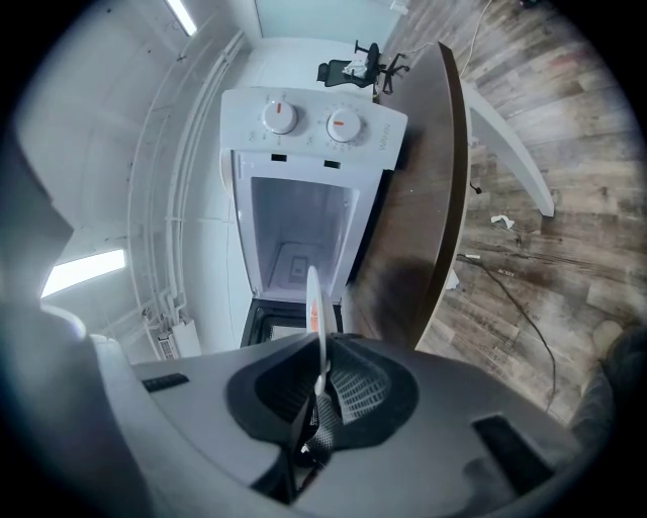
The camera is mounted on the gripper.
Please determine whether point <430, 134> is closer to the camera than point <299, 338>. True or false?
Answer:
False.
Please determine whether the microwave @ <304, 132> is closer to the camera than point <202, 327>. True or false?
Answer:
True.
Please determine whether point <438, 177> is closer to the camera than point <247, 290>. True or false?
Answer:
True.
Could you estimate how far point <434, 239> is from the camera? Reply in plain English.
Answer:
About 0.135 m.
Tell me how far into the scene point <343, 118> sits, measured from the camera. Reply in plain English.
Answer:
Point <343, 118> sits about 0.135 m away.
